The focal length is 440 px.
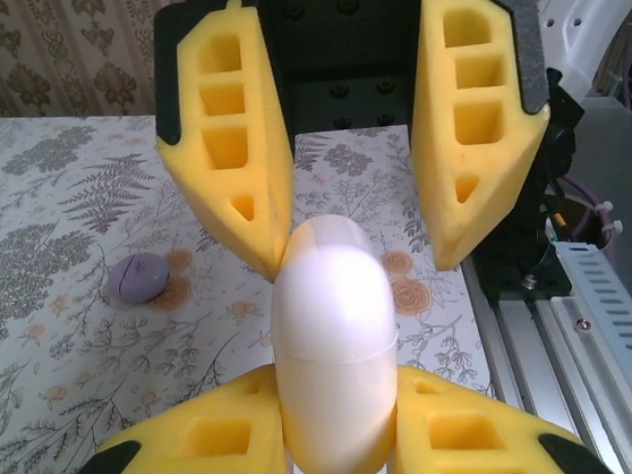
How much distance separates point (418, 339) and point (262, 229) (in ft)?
0.882

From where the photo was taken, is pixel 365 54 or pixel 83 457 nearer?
pixel 365 54

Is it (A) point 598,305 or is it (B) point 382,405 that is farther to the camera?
(A) point 598,305

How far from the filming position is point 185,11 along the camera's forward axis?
0.356 feet

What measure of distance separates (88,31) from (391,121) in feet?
2.139

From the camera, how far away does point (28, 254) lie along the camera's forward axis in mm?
430

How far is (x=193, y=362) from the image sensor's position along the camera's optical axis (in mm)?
330

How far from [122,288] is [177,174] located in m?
0.300

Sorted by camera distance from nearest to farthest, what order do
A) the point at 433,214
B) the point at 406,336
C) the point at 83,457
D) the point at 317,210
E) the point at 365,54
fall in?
the point at 433,214, the point at 365,54, the point at 83,457, the point at 406,336, the point at 317,210

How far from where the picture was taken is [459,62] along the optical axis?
0.098 meters

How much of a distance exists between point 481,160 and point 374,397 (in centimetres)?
5.4

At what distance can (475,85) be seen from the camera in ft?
0.335

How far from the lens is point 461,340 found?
332mm

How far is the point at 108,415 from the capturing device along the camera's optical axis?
0.302m

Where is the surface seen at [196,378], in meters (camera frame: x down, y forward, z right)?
(0.101, 0.320, -0.085)

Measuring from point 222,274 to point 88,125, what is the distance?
39.1 centimetres

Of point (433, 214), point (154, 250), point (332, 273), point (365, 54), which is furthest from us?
point (154, 250)

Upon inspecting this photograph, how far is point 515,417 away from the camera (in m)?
0.066

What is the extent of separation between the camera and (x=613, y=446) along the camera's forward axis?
0.875ft

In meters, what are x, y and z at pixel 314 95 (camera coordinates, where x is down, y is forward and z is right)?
(-0.049, 0.151, -0.001)

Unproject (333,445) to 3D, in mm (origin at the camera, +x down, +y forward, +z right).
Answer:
(32, 68, 3)

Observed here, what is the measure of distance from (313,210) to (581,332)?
0.264 meters

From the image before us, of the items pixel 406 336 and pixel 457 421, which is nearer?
pixel 457 421
